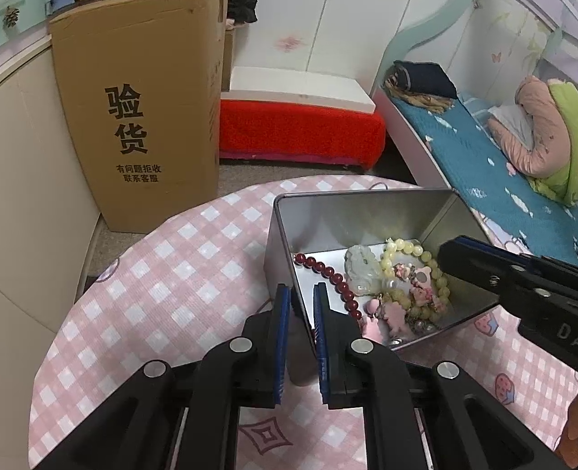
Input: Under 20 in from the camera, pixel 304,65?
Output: No
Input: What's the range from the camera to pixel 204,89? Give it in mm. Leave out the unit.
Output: 615
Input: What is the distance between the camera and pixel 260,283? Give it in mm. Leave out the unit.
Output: 195
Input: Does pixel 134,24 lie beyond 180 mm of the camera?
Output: Yes
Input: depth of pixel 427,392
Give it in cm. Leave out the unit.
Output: 6.3
